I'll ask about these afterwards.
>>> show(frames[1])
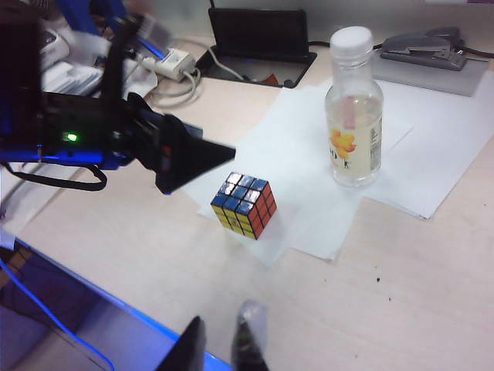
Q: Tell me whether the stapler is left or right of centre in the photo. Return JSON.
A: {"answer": "right"}
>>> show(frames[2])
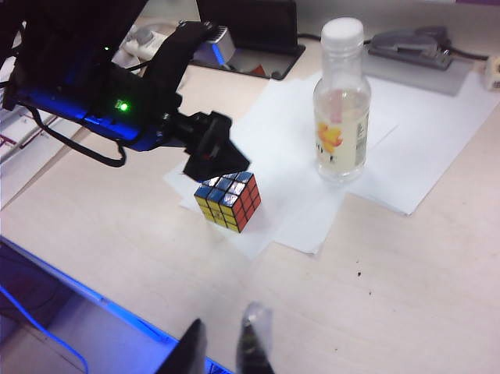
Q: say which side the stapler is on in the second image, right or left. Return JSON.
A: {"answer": "right"}
